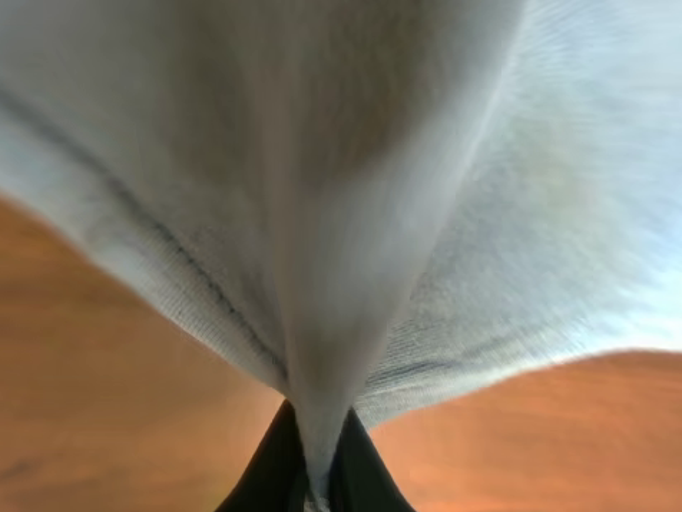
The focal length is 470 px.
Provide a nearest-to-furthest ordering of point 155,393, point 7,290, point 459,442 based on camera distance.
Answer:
1. point 7,290
2. point 155,393
3. point 459,442

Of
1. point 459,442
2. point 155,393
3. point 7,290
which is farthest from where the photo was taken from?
point 459,442

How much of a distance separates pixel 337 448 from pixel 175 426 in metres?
0.097

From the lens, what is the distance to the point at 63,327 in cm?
11.9

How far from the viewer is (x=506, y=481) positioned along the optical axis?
17.6 centimetres

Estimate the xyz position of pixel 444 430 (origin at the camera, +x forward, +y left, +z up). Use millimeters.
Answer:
(157, -34, -58)

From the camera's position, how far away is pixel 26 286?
108 mm

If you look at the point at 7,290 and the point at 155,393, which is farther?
the point at 155,393

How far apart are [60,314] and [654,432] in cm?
19.3

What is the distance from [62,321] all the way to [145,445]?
0.201 feet

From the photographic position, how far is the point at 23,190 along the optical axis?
97 millimetres

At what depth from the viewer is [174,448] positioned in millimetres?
156

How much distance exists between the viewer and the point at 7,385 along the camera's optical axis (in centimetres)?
13.3

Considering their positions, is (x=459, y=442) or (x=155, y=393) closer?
(x=155, y=393)

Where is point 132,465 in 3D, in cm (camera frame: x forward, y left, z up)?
(16.4, 7.6, -7.6)

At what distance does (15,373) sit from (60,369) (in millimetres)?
14

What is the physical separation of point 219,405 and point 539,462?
0.383 ft

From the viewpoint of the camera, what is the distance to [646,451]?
0.563ft

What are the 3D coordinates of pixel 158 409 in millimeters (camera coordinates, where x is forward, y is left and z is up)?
(143, 57, -48)

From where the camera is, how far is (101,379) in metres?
0.133

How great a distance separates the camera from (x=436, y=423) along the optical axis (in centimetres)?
15.3
